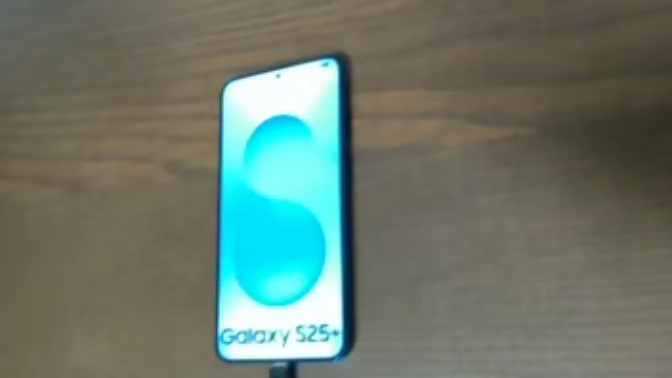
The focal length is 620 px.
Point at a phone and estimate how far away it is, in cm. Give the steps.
Position in the image: (285, 119)
Edges: (281, 68), (284, 360)
Size in pixels = sqrt((284 - 281)**2 + (360 - 68)**2) = 292 px
Physical size ~ 15.6 cm
Depth = focal length * physical size / size in pixels = 620 * 15.6 / 292 = 33.1 cm
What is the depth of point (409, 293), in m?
0.297
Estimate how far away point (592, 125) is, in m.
0.275
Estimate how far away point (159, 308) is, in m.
0.356
